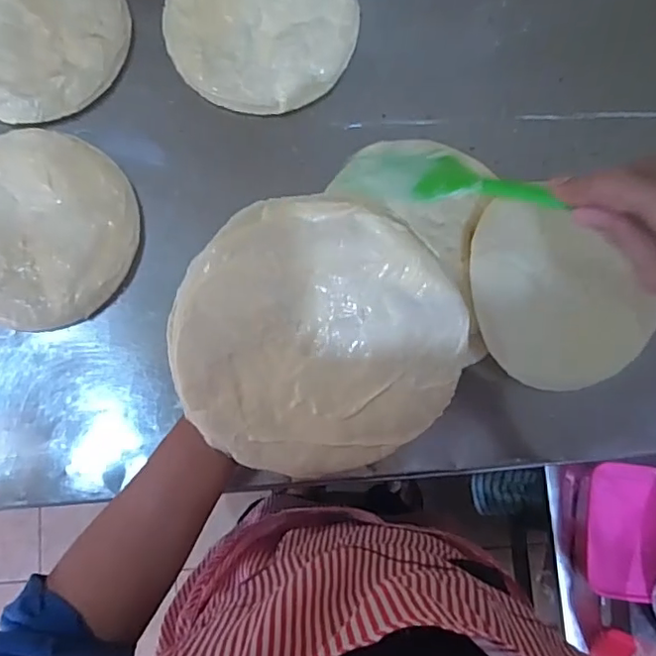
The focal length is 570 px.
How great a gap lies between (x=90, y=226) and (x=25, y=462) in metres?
0.239

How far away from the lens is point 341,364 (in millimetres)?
389

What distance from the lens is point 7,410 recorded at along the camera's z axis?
54.9 centimetres

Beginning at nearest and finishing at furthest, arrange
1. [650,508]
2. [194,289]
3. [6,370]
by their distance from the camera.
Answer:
[194,289], [6,370], [650,508]

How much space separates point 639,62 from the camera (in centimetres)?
60.9

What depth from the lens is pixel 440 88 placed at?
0.620 meters

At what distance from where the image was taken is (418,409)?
0.419m

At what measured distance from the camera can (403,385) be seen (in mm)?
408

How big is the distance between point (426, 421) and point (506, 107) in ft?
1.249

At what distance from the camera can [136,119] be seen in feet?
1.965

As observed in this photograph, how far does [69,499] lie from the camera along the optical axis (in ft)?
1.781

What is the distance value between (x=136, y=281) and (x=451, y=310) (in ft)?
1.120

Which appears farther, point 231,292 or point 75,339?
point 75,339

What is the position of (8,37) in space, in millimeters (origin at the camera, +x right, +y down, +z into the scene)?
(-335, -303, 594)

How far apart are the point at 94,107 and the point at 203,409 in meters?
0.394

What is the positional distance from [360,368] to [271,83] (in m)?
0.357

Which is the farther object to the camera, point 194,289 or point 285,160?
point 285,160

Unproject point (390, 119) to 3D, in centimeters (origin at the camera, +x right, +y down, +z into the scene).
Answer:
(6.7, -22.3, 61.7)

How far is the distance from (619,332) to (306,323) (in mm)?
354

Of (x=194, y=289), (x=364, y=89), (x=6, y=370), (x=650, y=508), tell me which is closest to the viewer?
(x=194, y=289)

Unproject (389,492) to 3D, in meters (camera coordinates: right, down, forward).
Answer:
(0.137, 0.367, 1.265)

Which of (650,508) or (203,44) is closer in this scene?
(203,44)

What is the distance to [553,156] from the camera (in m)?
0.607
